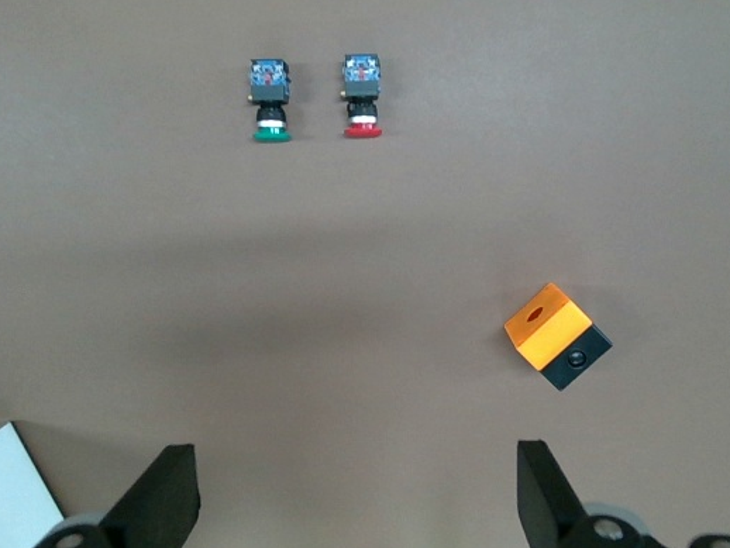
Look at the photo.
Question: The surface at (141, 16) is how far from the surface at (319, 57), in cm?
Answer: 18.5 cm

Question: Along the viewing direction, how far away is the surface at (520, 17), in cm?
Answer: 52.8 cm

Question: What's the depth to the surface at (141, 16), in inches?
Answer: 21.8 in

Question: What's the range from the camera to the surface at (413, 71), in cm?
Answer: 54.9 cm

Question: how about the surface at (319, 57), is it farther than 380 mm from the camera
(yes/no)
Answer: Yes

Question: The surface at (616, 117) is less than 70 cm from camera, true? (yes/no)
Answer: Yes

